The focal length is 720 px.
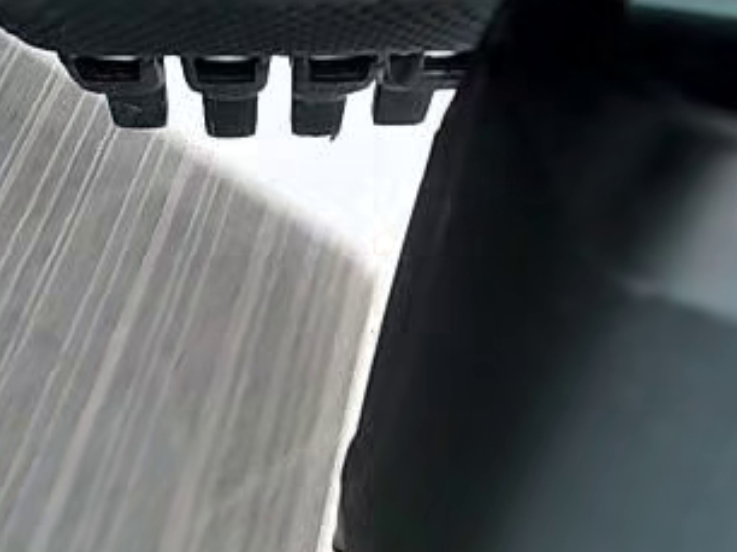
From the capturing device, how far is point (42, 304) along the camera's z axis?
63.0 centimetres

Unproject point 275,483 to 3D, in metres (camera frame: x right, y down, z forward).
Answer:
(-0.095, 0.212, 0.749)

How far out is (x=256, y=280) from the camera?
794 millimetres

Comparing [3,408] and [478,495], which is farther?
[3,408]

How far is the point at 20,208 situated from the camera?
0.637 m

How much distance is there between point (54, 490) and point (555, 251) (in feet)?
2.117

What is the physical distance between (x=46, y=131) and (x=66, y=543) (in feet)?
1.260

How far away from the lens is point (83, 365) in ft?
2.111

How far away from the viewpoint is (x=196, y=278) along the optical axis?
2.442ft

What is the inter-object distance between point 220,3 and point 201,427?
0.683 meters

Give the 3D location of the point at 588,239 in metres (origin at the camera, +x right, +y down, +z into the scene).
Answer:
(0.015, -0.003, 0.052)

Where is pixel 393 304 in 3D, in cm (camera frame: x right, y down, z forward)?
(0.2, 0.3, 7.1)

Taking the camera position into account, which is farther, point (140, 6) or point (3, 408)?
point (3, 408)

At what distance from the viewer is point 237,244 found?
79.0 centimetres

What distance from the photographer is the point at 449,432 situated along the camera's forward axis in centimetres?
6.2

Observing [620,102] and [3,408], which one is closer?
[620,102]

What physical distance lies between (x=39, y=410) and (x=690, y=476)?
25.26 inches

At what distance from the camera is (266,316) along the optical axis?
792 mm

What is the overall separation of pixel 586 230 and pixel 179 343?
27.37 inches

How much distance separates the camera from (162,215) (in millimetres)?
737
